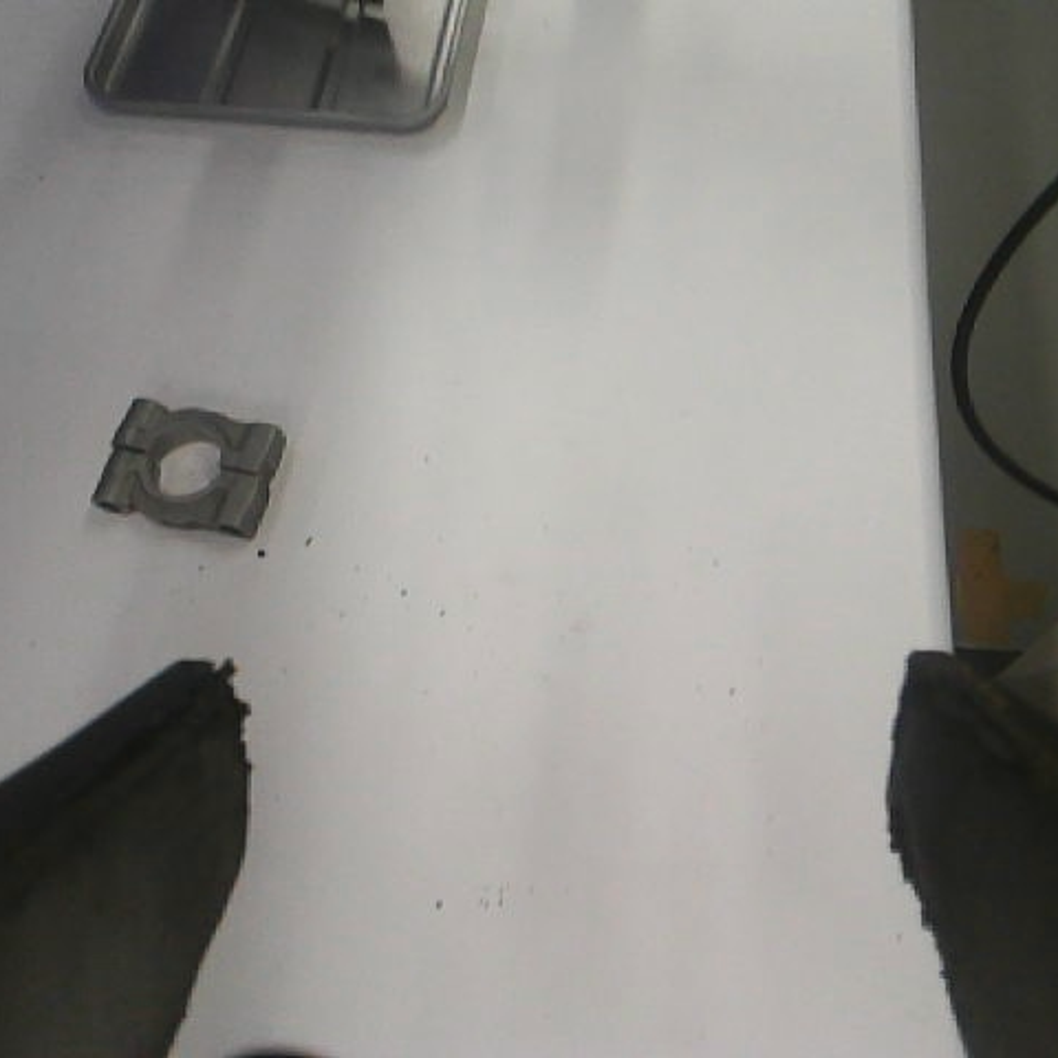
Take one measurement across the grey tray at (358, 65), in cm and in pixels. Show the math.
Actual size ≈ 14.5 cm
Opposite edges: (87, 65), (452, 65)
Apparent size = 452 − 87 = 365 px
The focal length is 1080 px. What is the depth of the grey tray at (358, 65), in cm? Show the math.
Distance from the camera = focal length × actual size ÷ apparent size = 1080 × 14.5 ÷ 365 = 42.9 cm
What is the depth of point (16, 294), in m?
0.395
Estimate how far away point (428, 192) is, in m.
0.411
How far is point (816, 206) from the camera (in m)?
0.402
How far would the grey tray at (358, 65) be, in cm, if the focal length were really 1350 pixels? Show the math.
Distance from the camera = focal length × actual size ÷ apparent size = 1350 × 14.5 ÷ 365 = 53.6 cm
